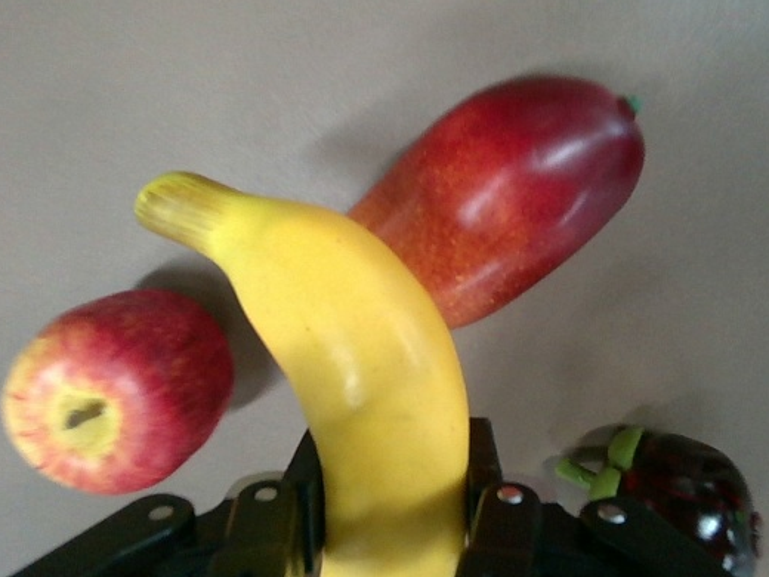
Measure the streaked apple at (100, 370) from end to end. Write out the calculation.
True size ~ 6.7 cm
Opposite edges: (51, 321), (188, 458)
Apparent size = sqrt((188 - 51)**2 + (458 - 321)**2) = 194 px
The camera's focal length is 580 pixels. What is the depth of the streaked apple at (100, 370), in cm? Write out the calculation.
Distance = focal length * true size / apparent size = 580 * 6.7 / 194 = 20.0 cm
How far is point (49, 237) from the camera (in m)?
0.245
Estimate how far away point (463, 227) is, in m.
0.178
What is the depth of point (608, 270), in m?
0.233
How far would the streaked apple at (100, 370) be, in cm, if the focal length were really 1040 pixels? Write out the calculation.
Distance = focal length * true size / apparent size = 1040 * 6.7 / 194 = 35.9 cm
